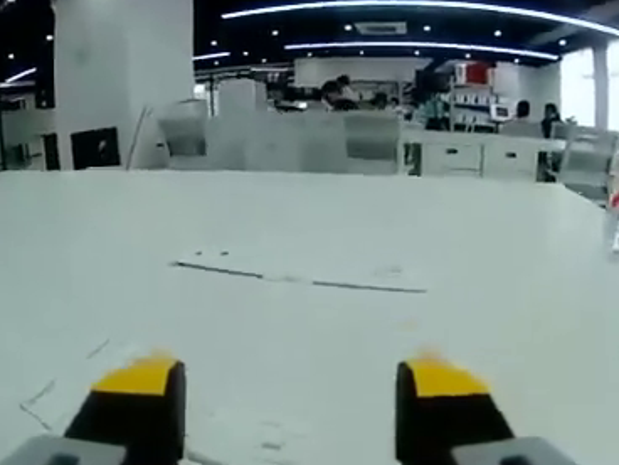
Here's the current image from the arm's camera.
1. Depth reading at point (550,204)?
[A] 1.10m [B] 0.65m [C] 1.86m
B
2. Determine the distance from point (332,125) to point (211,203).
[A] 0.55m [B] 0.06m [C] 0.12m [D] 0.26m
A
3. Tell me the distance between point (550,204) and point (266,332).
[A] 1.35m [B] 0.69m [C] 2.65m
B
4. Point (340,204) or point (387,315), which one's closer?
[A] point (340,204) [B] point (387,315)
B
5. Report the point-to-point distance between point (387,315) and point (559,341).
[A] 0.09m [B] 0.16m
B
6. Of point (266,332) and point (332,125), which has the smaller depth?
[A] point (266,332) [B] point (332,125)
A
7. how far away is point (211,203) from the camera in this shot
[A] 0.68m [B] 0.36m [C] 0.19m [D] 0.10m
A
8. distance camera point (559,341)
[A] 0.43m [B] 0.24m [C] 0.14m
B
